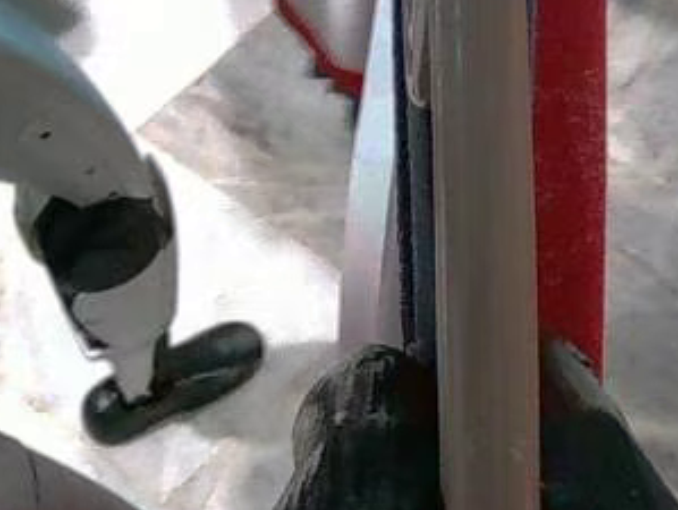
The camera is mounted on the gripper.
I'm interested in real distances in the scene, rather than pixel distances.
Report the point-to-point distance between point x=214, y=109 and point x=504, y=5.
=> 105.0 cm
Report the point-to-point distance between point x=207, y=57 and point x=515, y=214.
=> 110.3 cm
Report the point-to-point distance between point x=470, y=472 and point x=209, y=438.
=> 86.4 cm
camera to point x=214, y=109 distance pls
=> 109.2 cm
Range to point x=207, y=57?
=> 112.8 cm
